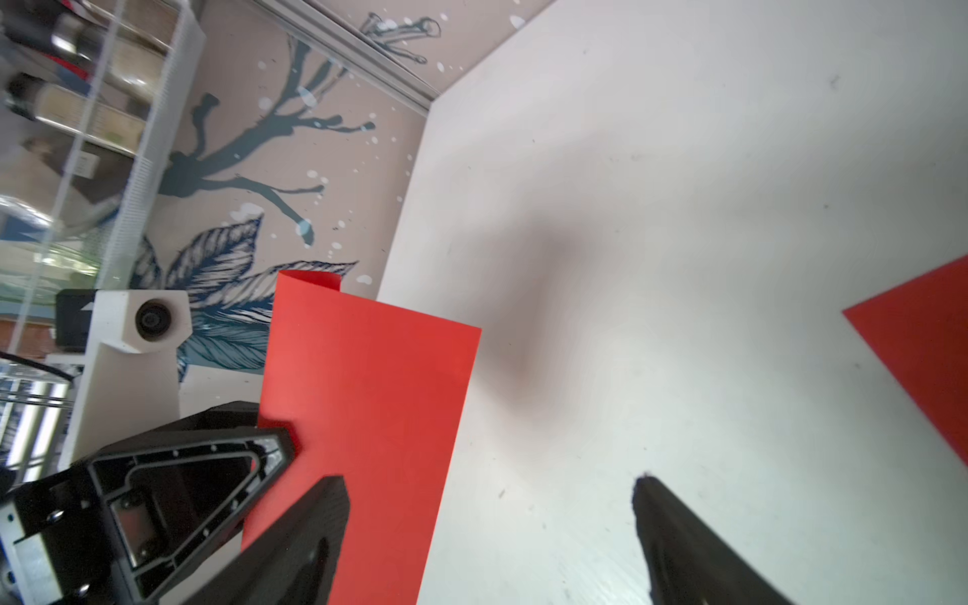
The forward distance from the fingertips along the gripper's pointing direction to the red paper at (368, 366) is 6 centimeters.
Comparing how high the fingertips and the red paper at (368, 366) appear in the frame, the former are lower.
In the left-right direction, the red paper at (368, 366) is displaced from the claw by 5 centimeters to the left.
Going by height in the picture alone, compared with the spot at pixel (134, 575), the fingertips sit higher.
